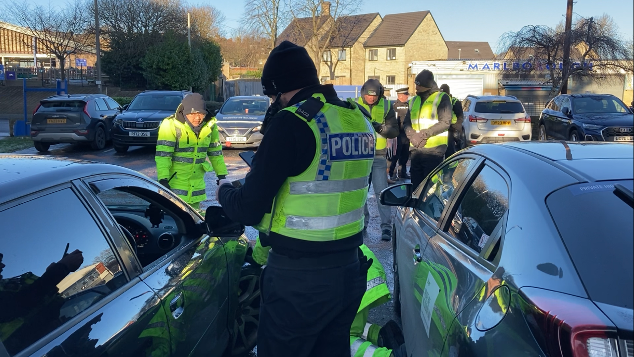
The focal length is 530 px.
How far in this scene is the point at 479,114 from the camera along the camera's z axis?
15.6 metres

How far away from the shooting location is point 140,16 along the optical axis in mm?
35000

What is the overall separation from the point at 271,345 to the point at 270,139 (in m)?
0.93

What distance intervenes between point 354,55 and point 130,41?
26.2 metres

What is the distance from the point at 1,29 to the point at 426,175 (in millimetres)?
51373

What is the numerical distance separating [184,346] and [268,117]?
3.76 ft

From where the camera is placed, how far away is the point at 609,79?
24.4 m

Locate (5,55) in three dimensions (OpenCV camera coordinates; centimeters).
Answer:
(-3038, -1194, 5162)

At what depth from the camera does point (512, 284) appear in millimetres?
1887

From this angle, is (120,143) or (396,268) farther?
(120,143)

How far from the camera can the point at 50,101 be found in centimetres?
1412

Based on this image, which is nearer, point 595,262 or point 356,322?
point 595,262

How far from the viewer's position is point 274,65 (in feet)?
8.07

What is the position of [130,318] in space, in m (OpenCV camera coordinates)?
(-0.75, 0.56, 2.11)

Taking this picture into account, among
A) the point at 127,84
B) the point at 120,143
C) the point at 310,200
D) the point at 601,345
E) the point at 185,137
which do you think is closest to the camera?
the point at 601,345

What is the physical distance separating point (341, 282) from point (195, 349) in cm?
84

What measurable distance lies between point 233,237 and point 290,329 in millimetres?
1282

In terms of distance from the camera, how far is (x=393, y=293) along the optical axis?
16.0 feet

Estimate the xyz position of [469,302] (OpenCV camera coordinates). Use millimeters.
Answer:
(624, 507, 2164)

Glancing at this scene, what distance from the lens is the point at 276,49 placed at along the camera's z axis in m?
2.57

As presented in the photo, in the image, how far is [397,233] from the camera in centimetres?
404

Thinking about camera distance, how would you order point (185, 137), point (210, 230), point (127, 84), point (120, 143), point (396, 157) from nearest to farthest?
point (210, 230), point (185, 137), point (396, 157), point (120, 143), point (127, 84)

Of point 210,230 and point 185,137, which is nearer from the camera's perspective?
point 210,230
